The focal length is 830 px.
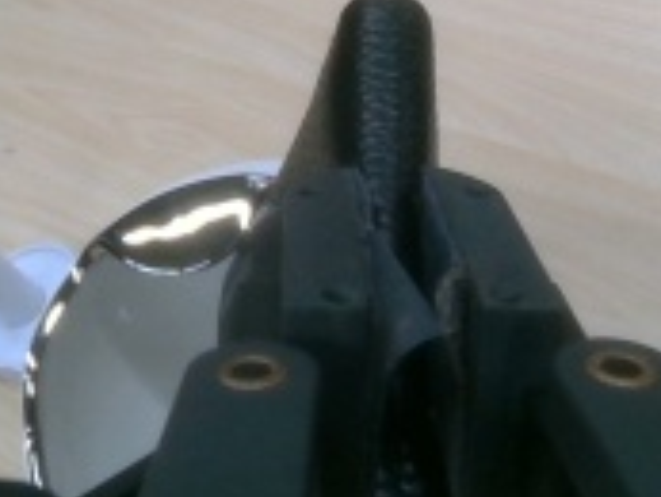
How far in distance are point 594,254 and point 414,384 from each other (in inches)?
9.07

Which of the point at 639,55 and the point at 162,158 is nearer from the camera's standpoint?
the point at 639,55

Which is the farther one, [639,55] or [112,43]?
[112,43]

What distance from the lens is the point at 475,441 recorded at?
0.257 ft

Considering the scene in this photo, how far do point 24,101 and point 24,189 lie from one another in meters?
0.064

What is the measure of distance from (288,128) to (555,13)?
130 millimetres

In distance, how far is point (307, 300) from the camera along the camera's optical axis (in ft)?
0.253

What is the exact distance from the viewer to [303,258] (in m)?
0.084

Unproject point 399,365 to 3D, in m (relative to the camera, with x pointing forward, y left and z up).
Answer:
(0.089, -0.007, -0.012)

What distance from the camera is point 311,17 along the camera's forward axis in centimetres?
41.0

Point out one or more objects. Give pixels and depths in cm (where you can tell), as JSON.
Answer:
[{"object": "wallet", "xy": [380, 82]}, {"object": "bowl", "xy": [131, 311], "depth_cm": 21.1}]

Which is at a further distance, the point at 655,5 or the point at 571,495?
the point at 655,5

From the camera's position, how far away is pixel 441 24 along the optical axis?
1.250ft

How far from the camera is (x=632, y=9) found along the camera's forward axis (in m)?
0.353

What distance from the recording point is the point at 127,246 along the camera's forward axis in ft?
0.679

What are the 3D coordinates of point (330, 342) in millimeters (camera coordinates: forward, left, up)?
(76, 0, -8)

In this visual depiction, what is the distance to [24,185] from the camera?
0.409m
